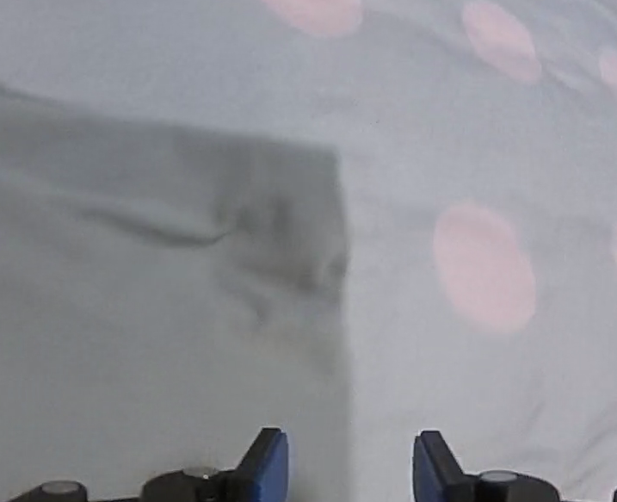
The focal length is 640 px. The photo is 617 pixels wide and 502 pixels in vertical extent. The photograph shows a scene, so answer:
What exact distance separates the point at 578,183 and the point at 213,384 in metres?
0.271

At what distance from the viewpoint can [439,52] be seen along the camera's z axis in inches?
14.64

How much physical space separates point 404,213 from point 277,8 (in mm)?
131

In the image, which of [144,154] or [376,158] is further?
[376,158]

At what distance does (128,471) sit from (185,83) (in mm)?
172

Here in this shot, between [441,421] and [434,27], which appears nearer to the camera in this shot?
[441,421]

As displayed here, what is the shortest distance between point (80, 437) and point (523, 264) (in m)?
0.239

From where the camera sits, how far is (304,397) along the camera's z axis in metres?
0.250

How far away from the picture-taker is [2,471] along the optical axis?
19.3cm

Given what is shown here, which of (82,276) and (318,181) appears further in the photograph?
(318,181)

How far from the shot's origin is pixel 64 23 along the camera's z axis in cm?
27.3

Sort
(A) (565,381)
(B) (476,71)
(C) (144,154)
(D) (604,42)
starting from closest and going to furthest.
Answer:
(C) (144,154) < (A) (565,381) < (B) (476,71) < (D) (604,42)

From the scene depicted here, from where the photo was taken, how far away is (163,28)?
0.964ft

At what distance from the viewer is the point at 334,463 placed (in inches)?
9.61

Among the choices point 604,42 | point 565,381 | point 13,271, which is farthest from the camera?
point 604,42

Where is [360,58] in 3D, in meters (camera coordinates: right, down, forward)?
(0.028, -0.105, 0.340)

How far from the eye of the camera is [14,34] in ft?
0.855

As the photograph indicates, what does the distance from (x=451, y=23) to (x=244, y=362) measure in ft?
0.872

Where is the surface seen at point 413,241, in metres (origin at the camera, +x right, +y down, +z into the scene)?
(0.050, -0.005, 0.304)

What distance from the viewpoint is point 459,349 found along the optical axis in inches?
11.46

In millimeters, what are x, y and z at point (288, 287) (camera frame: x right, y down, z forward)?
(-8, 15, 266)

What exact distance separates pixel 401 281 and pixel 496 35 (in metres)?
0.216

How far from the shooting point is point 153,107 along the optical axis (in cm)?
27.5
